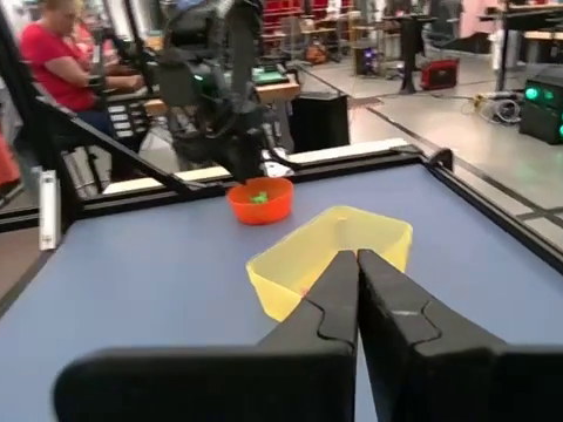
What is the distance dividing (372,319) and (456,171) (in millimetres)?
3010

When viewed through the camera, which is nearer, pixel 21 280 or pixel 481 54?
pixel 21 280

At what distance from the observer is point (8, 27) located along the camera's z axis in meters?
0.67

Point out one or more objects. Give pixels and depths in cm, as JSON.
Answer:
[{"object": "person", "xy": [61, 53], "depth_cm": 207.4}]

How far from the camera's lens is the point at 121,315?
0.50 meters

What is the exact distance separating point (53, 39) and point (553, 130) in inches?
140.69

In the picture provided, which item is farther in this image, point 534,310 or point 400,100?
point 400,100

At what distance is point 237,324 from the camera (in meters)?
0.45

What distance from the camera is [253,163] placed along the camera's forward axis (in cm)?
68.4

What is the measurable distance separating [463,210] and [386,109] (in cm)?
430.0

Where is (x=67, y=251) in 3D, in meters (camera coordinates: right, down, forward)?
(-0.360, 0.069, 0.680)

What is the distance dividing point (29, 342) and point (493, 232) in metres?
0.63

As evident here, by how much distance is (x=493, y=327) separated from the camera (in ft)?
1.27

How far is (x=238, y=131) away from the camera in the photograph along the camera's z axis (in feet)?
2.06

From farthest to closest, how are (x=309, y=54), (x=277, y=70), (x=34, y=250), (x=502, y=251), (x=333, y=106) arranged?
(x=309, y=54)
(x=333, y=106)
(x=277, y=70)
(x=34, y=250)
(x=502, y=251)

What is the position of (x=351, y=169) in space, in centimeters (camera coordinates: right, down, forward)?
(15.2, -9.0, 81.6)

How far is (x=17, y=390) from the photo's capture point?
41.8cm

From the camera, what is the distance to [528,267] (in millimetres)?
462
